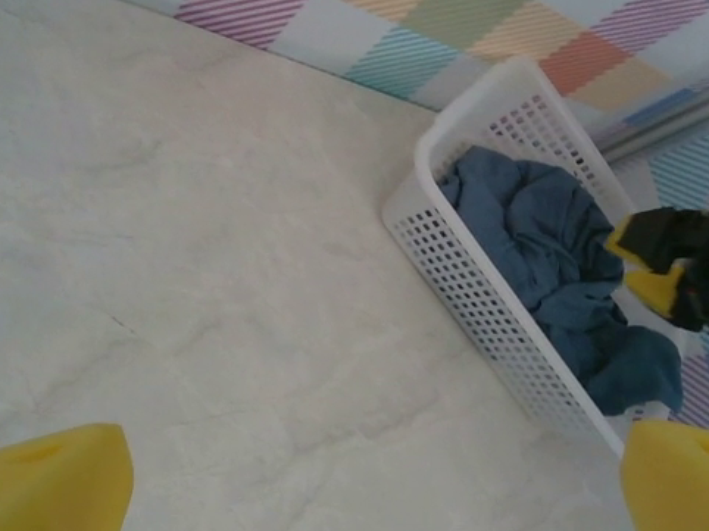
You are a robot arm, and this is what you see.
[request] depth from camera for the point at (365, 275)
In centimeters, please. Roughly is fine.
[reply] about 51 cm
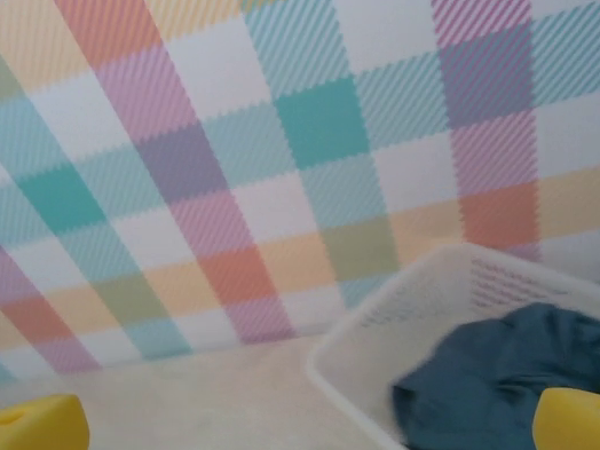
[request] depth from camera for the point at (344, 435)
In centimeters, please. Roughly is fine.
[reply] about 51 cm
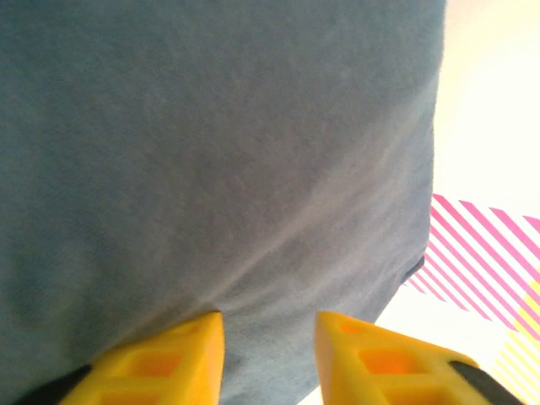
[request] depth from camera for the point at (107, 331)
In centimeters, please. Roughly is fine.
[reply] about 7 cm
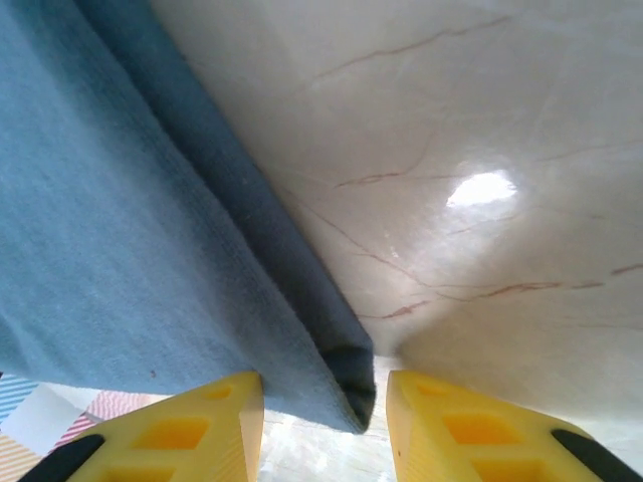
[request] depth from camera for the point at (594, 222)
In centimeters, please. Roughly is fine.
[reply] about 5 cm
